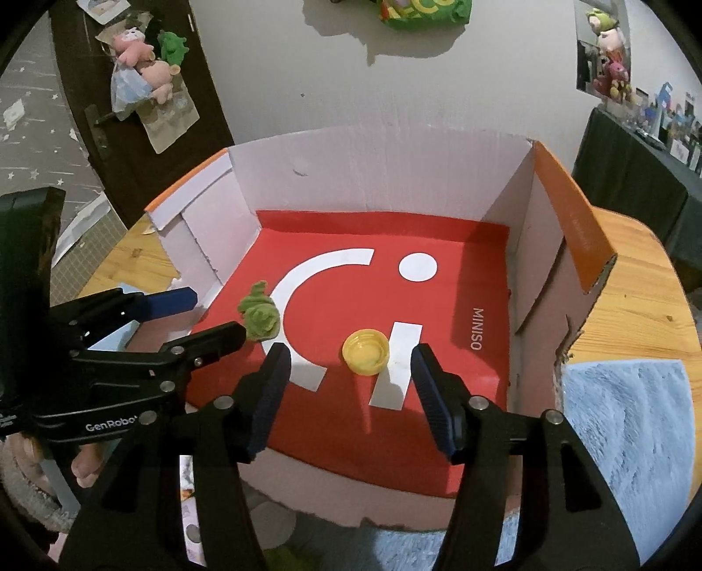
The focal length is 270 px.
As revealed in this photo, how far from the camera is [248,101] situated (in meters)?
1.15

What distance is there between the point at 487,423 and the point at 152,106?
1.42 m

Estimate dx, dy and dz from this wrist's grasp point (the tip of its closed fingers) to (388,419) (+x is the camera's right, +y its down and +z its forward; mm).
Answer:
(22, 46, 14)

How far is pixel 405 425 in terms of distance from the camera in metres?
0.14

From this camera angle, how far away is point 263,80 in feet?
3.38

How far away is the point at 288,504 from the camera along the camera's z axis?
0.376 ft

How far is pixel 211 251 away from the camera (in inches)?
9.35

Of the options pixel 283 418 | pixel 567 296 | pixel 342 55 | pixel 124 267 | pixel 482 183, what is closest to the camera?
pixel 567 296

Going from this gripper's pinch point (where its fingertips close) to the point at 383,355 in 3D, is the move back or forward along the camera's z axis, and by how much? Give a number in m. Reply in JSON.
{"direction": "forward", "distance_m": 0.037}

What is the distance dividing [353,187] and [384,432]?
0.19 m

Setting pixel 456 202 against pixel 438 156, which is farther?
pixel 456 202

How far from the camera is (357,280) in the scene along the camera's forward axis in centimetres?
22.9

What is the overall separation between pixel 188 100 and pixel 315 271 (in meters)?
1.39

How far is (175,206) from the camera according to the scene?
0.19 m

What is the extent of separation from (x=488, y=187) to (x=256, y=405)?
0.681 ft

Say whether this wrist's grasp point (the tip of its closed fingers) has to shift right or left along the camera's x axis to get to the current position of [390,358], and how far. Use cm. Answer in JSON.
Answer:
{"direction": "right", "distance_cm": 2.7}

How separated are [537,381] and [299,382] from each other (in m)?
0.15

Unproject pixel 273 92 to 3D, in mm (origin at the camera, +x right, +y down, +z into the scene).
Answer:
(-375, -932, 1077)

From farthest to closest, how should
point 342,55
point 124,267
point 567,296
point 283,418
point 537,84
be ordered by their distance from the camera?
point 342,55 > point 537,84 > point 124,267 > point 283,418 > point 567,296

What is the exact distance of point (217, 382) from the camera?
0.18 m

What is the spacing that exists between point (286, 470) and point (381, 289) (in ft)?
0.49

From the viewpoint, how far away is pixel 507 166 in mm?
164

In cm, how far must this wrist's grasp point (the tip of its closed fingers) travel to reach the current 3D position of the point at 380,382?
4.8

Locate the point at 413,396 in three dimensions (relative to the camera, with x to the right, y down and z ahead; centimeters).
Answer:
(3.9, 7.1, 15.1)

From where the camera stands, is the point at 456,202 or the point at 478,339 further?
the point at 456,202

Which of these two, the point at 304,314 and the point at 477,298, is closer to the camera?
the point at 477,298

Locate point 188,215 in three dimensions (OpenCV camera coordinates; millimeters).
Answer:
(-142, -57, 205)
